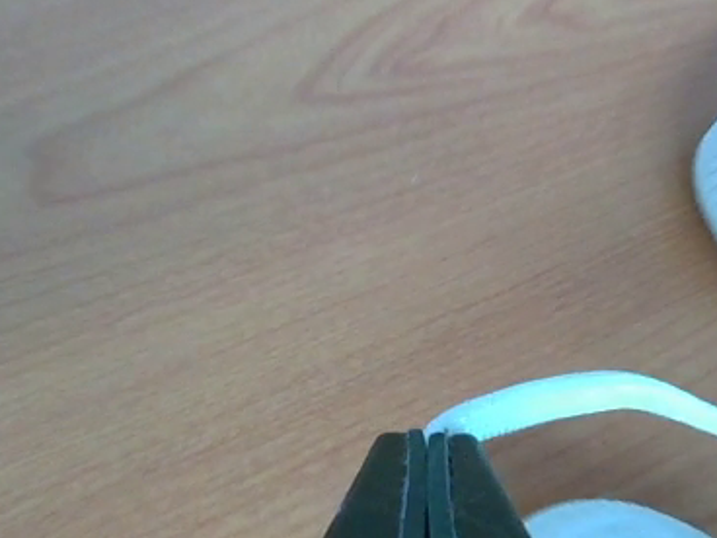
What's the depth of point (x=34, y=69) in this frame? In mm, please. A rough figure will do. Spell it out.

two hundred fifty-six millimetres

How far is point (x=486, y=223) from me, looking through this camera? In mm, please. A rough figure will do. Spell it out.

two hundred sixty millimetres

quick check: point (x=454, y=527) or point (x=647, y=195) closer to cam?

point (x=454, y=527)

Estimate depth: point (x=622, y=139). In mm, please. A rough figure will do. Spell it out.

two hundred seventy-five millimetres

